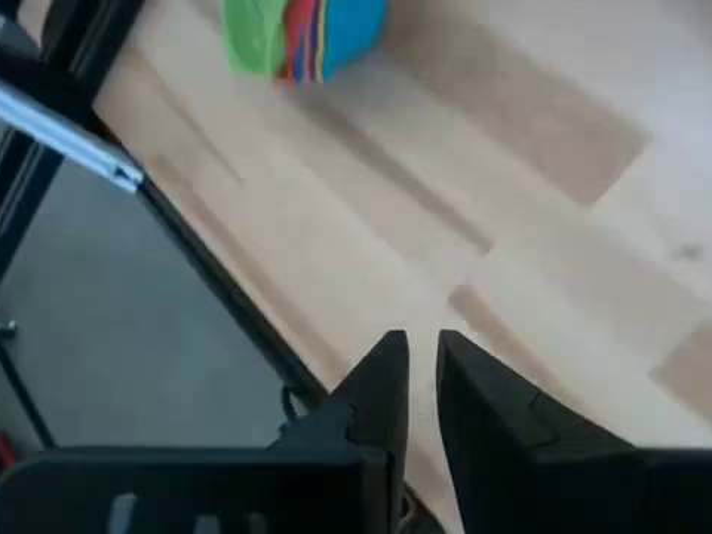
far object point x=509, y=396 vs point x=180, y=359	point x=180, y=359
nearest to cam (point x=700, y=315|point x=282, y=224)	point x=700, y=315
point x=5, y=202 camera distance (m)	0.485
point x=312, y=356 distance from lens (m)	0.320
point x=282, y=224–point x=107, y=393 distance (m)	1.574
